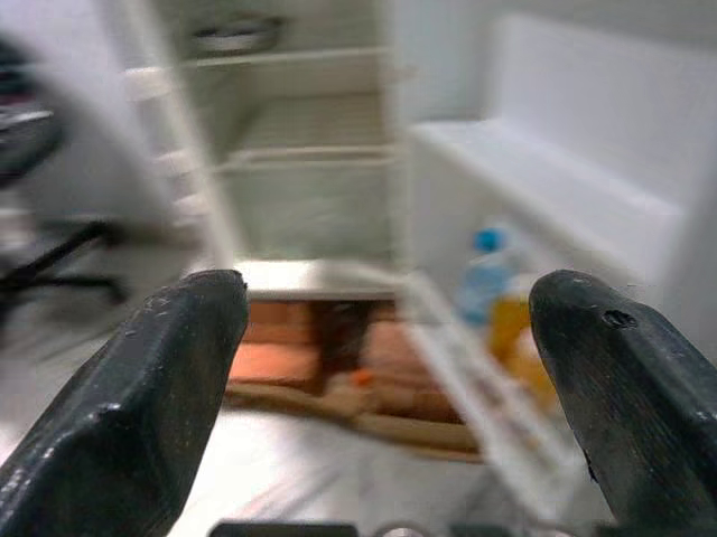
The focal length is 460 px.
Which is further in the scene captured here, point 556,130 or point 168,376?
point 556,130

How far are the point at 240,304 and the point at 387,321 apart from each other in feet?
2.433

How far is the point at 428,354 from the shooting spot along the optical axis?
0.665 meters

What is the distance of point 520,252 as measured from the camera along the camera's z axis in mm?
479

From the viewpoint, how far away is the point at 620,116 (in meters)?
0.335

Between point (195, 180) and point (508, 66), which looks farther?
point (195, 180)

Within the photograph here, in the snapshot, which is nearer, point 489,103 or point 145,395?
point 145,395

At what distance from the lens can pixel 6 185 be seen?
92.6cm

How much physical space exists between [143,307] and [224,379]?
0.078 ft

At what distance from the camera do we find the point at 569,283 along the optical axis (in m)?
0.093

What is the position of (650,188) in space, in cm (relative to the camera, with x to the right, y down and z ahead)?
(21.0, -5.8, 33.0)

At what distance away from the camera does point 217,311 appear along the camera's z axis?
0.272ft

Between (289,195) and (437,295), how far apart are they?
37.0 centimetres

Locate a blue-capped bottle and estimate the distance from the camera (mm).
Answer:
[484,274], 511 mm

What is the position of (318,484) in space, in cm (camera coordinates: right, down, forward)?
(-7.8, 38.9, 81.5)

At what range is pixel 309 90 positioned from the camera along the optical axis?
0.919 metres

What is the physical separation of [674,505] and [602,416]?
0.017 meters

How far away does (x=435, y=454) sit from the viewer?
0.844 meters
